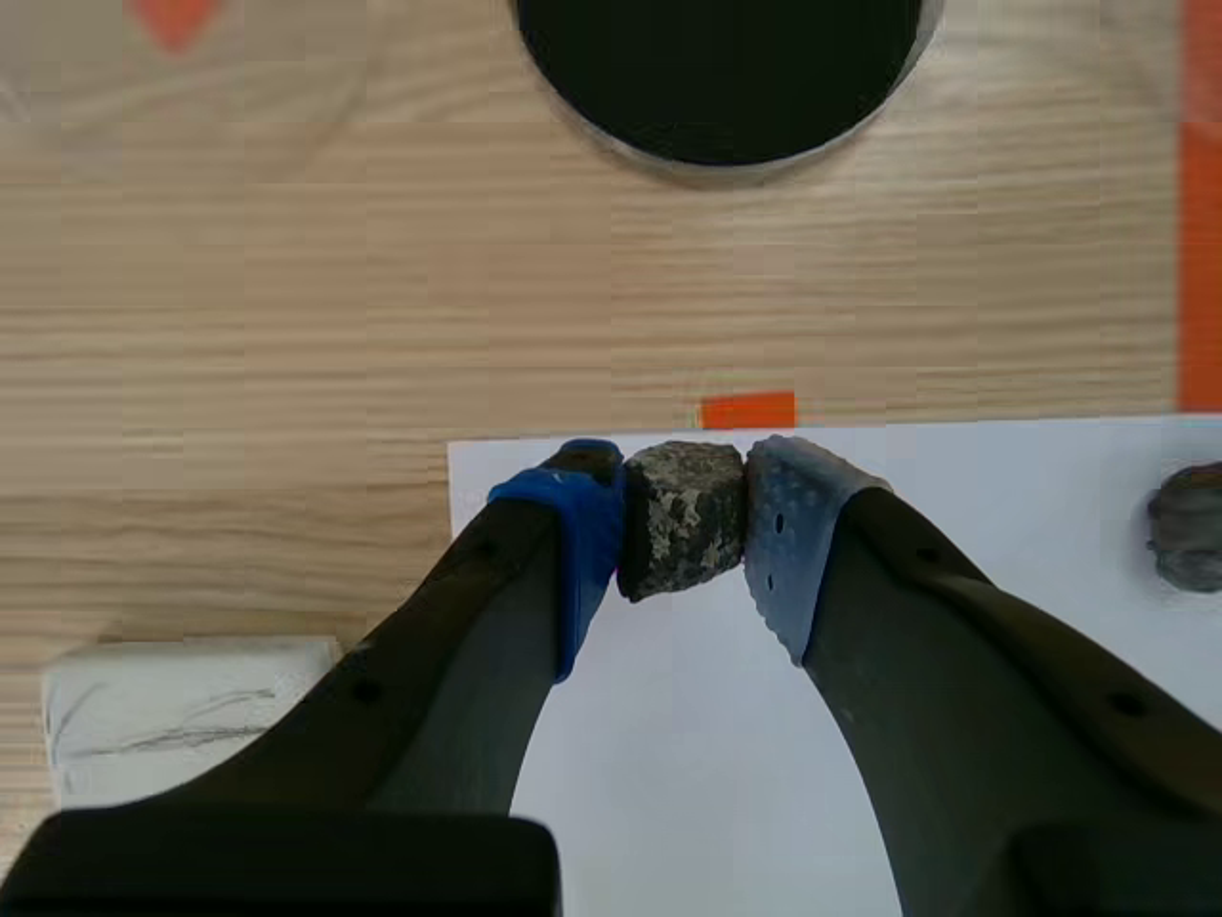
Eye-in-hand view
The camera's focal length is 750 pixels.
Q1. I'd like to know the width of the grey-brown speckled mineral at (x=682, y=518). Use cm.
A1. 2.4 centimetres

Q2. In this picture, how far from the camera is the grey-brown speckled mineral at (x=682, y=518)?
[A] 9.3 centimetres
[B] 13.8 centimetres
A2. B

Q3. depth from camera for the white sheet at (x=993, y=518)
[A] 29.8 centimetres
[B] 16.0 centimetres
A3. B

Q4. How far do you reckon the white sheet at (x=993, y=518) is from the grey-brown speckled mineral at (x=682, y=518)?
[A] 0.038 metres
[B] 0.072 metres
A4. B

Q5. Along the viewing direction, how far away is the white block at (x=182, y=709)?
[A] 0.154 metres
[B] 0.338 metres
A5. A

